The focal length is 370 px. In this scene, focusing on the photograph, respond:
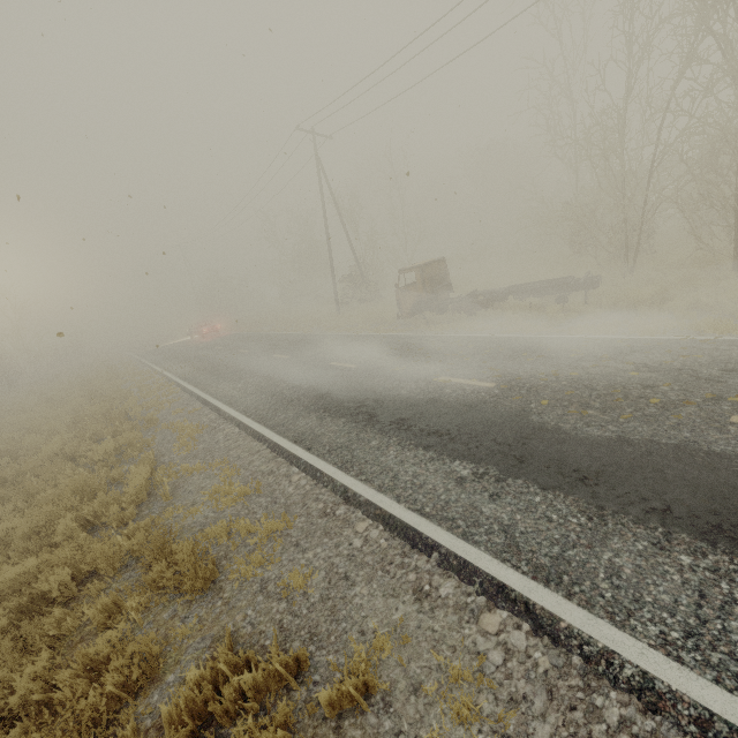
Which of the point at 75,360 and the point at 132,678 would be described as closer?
the point at 132,678

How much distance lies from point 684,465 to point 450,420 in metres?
3.22

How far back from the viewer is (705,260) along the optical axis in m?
13.1

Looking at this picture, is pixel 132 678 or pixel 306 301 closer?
pixel 132 678

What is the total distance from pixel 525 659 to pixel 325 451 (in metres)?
4.46

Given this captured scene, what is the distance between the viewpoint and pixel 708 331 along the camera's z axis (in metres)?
7.95

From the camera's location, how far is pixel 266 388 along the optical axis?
11.9 metres

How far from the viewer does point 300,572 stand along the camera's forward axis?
4.43 metres

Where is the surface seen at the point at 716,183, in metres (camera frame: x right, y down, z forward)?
(10.45, -5.56, 11.09)

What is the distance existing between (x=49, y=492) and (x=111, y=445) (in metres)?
1.53

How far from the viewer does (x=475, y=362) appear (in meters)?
9.12

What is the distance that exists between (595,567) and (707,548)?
94 cm

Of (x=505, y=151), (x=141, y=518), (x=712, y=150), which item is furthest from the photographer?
(x=505, y=151)

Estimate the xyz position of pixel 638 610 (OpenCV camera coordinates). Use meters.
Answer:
(2.14, 1.92, 2.94)

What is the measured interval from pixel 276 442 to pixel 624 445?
6.15m

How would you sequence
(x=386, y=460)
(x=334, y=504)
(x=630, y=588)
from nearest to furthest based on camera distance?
1. (x=630, y=588)
2. (x=334, y=504)
3. (x=386, y=460)

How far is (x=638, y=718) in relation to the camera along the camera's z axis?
2.45 meters

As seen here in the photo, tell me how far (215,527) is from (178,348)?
91.5 ft

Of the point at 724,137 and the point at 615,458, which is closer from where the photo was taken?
the point at 615,458

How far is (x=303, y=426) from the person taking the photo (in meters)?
8.20
